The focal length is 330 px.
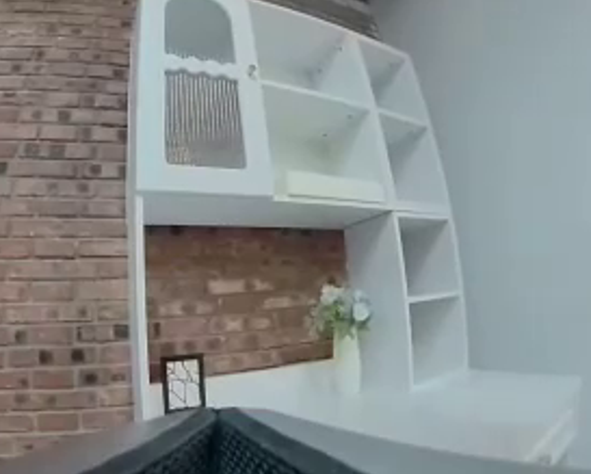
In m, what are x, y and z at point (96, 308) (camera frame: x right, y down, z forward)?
(-0.526, 0.194, 0.753)

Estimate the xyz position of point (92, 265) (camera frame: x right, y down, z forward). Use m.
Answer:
(-0.546, 0.075, 0.769)

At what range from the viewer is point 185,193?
644 millimetres

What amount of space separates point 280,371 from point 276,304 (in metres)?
0.217

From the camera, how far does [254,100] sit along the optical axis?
76.7cm

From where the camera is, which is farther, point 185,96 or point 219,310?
point 219,310

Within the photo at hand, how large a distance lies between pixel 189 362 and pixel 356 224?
0.678m

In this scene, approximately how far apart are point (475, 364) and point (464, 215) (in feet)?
2.051

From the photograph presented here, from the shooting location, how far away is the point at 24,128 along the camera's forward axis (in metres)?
0.726

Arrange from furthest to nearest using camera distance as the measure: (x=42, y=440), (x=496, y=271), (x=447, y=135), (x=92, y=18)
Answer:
(x=447, y=135)
(x=496, y=271)
(x=92, y=18)
(x=42, y=440)

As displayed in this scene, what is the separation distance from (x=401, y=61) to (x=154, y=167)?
111.2 cm

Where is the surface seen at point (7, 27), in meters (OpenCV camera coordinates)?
(-0.925, -0.756, 0.730)

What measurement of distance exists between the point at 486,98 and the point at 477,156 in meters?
0.247

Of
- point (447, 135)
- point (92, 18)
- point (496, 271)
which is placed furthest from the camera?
point (447, 135)

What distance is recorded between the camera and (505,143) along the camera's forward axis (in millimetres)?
1257

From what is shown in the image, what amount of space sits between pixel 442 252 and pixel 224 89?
0.875 metres

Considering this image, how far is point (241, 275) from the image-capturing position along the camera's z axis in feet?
3.285

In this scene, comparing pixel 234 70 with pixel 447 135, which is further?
pixel 447 135

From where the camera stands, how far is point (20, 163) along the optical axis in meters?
0.704

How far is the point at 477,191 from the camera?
1362 mm

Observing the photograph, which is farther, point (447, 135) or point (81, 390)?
point (447, 135)

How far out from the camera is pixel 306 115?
1.004 meters

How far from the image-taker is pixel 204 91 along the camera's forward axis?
2.318ft
